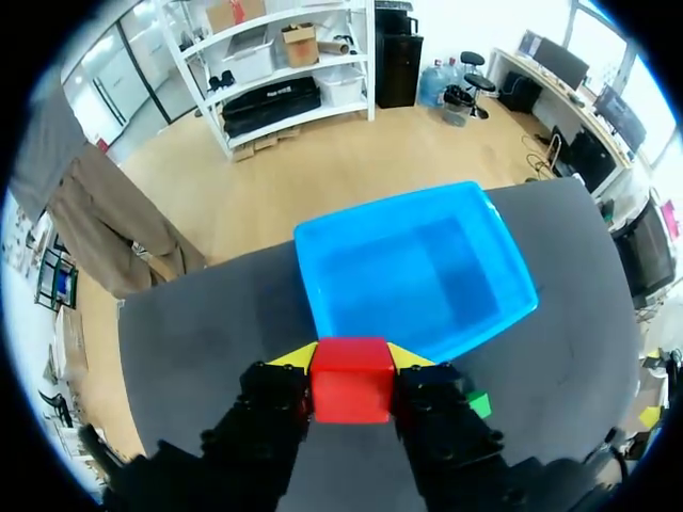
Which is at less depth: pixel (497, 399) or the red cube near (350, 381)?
red cube near (350, 381)
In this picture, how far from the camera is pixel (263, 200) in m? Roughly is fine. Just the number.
1.22
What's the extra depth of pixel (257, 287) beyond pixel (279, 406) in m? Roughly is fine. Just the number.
0.21
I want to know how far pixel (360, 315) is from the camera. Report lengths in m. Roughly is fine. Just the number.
0.25
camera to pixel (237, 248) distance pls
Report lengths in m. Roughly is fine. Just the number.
1.12
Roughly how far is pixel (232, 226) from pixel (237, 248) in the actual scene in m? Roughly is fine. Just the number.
0.16
